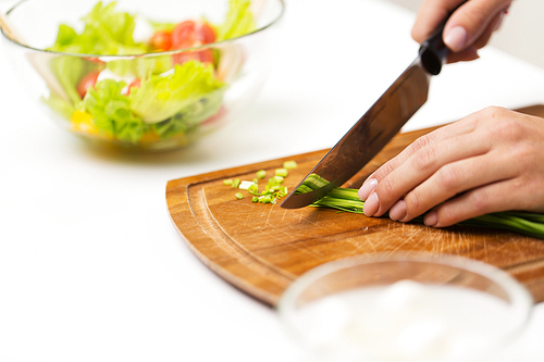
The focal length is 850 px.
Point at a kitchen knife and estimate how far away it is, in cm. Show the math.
Pixel: (374, 126)
Edges: (298, 207), (446, 48)
Size in the image = sqrt((446 - 298)^2 + (207 - 48)^2) = 217 px
Real size ≈ 17.0 cm
Depth = focal length * real size / size in the image = 850 * 17.0 / 217 = 66.6 cm
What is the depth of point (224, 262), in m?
0.60
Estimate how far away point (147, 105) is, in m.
0.73
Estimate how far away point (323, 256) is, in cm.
60.0
